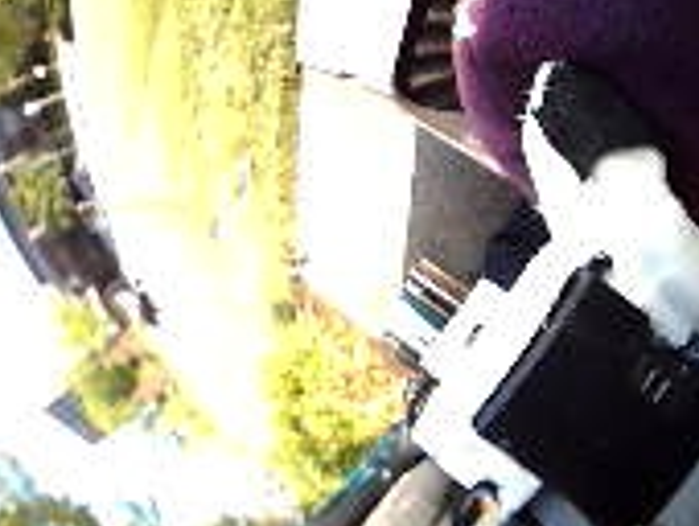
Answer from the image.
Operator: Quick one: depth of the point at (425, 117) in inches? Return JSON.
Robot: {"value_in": 13.1}
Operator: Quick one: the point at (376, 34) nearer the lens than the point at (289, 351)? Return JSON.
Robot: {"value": true}
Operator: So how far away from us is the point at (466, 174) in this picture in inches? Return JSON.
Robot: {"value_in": 39.9}
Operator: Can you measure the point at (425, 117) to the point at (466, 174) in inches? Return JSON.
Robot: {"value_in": 30.1}
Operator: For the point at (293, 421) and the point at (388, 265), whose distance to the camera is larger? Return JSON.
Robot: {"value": "point at (293, 421)"}
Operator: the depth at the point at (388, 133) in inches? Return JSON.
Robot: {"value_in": 46.2}
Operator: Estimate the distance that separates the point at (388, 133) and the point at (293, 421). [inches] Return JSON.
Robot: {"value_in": 68.6}
